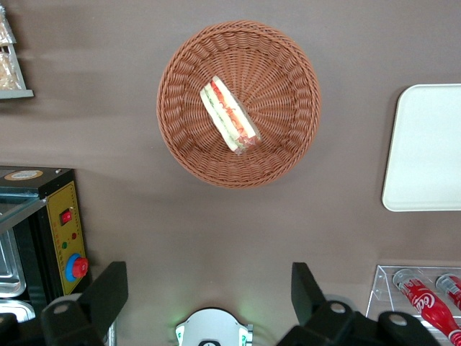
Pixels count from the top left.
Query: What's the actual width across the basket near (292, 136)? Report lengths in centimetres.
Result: 29.0 cm
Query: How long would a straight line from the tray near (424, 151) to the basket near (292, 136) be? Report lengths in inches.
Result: 11.2 in
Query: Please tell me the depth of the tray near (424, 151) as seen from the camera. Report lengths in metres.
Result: 0.574 m
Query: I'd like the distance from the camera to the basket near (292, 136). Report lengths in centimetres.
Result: 54.4 cm
